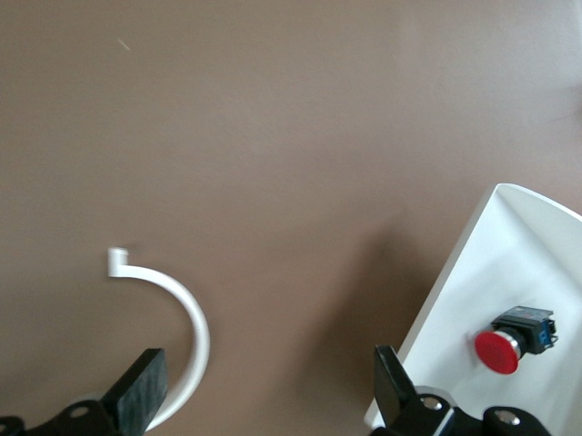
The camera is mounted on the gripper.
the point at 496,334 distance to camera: 0.311 m.
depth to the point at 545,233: 0.357 m.
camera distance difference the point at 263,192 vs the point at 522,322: 0.078 m.
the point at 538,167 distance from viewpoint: 0.591 m.
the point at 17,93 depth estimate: 0.306 m.
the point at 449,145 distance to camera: 0.510 m.
